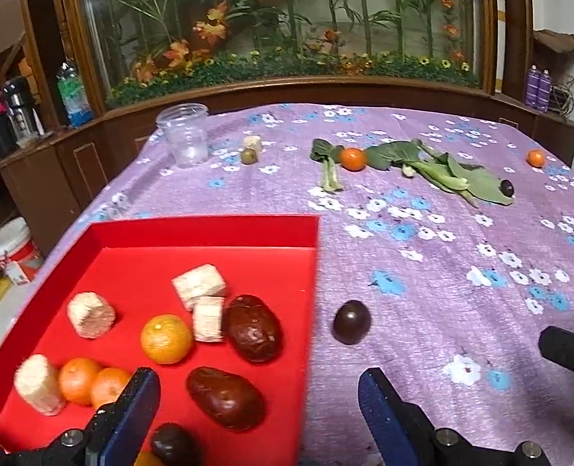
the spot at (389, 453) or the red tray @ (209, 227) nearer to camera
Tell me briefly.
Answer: Closer: the spot at (389, 453)
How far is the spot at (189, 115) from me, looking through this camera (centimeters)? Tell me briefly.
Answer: Roughly 42.9 cm.
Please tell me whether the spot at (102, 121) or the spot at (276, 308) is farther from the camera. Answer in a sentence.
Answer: The spot at (102, 121) is further.
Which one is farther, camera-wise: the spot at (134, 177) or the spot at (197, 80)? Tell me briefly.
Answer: the spot at (197, 80)
